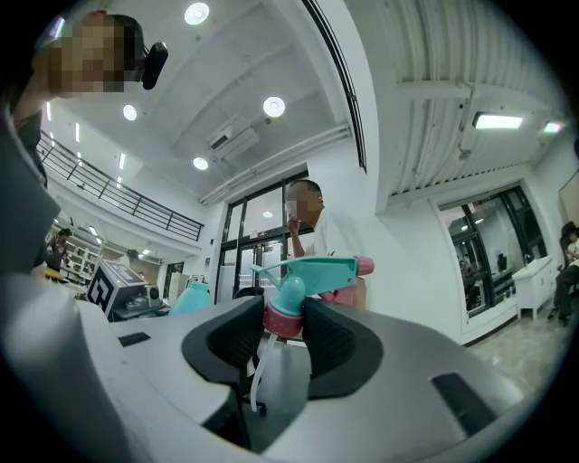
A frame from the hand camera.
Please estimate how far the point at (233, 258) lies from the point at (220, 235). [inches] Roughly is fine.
approx 36 in
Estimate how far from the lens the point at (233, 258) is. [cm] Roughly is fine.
Maybe 374 cm.
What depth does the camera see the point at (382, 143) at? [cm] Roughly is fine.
Close to 105 cm.
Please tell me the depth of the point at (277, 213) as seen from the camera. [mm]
3571 mm from the camera.
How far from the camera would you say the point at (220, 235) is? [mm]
4082 mm from the camera.
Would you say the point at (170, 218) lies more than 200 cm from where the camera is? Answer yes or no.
yes
